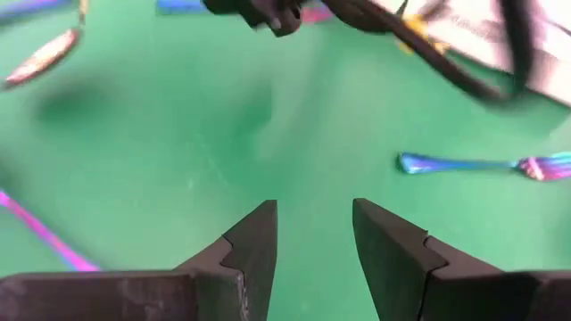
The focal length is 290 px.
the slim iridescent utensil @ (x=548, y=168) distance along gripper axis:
173 mm
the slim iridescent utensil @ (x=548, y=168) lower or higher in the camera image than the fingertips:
Higher
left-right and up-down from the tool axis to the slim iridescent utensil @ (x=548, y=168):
Right 250 mm and down 46 mm
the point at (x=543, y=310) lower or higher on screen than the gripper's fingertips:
Lower
